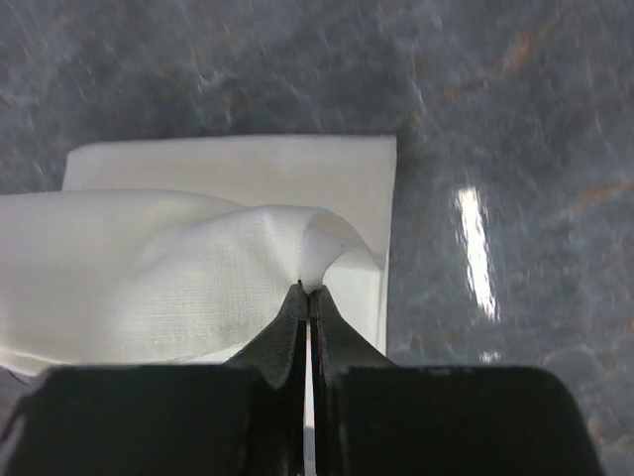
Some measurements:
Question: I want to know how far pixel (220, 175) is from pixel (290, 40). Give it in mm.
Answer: 106 mm.

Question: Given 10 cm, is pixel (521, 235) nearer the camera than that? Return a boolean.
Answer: False

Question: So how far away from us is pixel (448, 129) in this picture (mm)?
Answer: 252 mm.

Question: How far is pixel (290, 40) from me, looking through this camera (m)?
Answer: 0.265 m.

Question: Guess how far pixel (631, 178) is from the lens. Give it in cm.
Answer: 23.3 cm.

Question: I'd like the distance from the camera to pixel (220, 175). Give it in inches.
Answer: 11.3 in.

